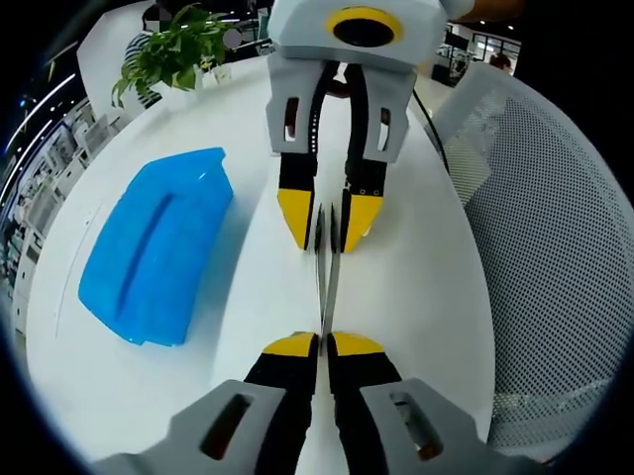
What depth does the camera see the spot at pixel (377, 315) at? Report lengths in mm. Approximately 129 mm.
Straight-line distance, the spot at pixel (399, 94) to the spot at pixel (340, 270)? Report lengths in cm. Approximately 12.3 cm.
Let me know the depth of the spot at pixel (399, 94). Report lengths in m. Approximately 0.094 m.
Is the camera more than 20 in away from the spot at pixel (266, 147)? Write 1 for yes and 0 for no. 0
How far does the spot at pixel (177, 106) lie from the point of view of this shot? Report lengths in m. Approximately 0.485 m.
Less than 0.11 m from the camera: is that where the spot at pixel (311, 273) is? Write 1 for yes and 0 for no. 0
